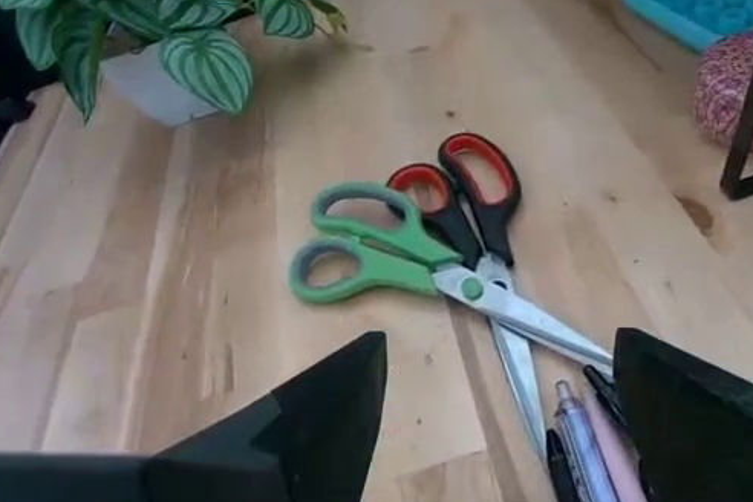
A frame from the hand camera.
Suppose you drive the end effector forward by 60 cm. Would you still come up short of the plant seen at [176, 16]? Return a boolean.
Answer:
false
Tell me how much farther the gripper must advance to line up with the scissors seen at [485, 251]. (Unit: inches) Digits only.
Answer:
6.0
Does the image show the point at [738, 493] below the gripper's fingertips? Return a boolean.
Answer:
true
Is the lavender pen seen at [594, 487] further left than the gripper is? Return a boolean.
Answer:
false
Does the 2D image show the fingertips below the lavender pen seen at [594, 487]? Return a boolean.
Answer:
false
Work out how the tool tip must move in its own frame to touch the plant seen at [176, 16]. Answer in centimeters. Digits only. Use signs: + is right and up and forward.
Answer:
-19.1, 9.5, 26.2
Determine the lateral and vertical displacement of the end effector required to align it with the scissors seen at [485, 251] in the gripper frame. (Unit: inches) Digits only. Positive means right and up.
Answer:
0.3, -1.2
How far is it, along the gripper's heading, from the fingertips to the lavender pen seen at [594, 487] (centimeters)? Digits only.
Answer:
4.6
